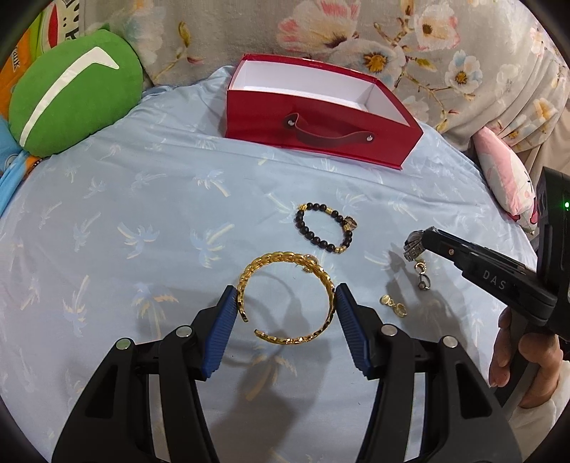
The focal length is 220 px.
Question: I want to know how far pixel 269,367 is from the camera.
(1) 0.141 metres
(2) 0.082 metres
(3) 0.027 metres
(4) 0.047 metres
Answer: (1) 0.141 metres

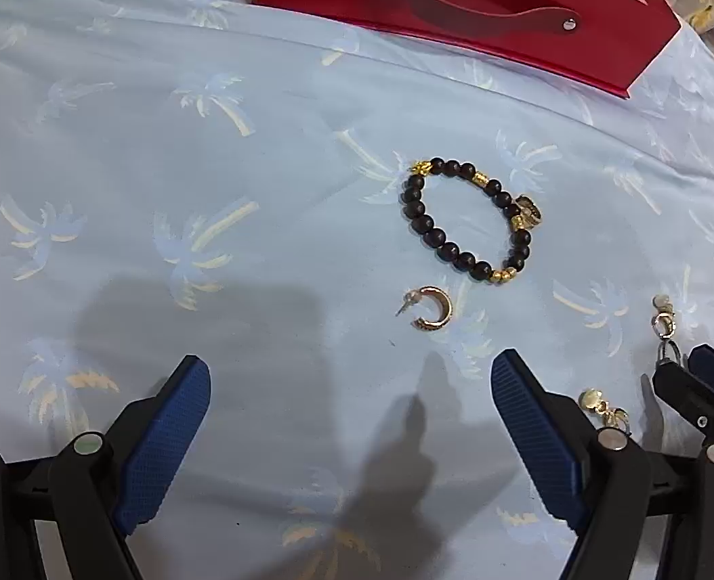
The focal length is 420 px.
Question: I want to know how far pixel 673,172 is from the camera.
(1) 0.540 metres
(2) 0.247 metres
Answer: (2) 0.247 metres

